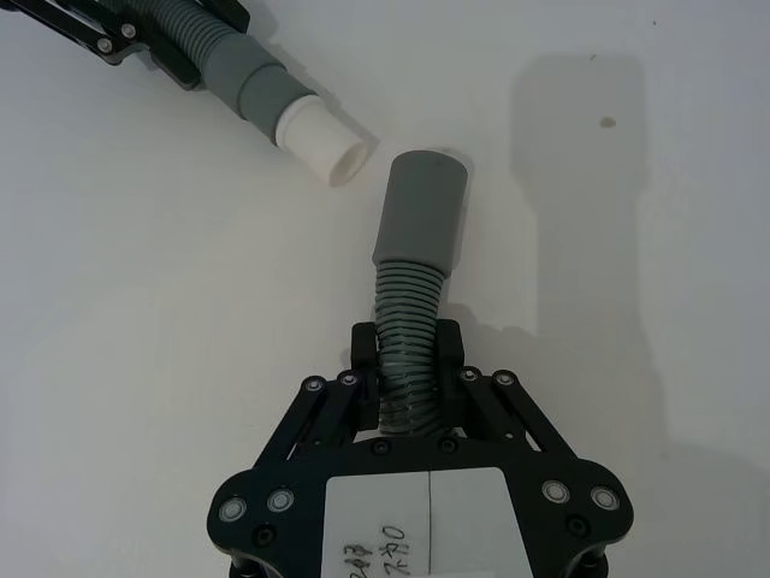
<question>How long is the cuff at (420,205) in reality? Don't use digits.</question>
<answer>four centimetres</answer>
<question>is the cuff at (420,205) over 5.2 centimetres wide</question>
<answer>no</answer>
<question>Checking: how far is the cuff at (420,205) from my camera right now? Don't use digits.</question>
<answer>seventeen centimetres</answer>
